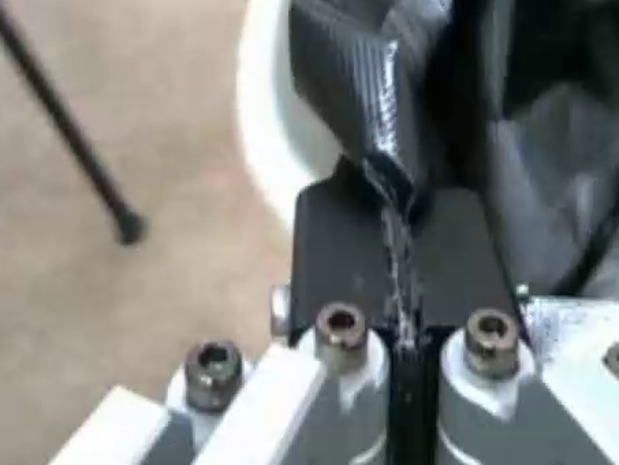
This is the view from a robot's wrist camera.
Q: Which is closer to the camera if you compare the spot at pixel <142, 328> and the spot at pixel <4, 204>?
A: spot at pixel <142, 328>
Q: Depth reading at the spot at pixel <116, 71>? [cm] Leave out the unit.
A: 108.6
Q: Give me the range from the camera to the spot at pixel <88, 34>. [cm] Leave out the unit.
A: 115.2
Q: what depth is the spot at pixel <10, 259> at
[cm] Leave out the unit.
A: 85.9
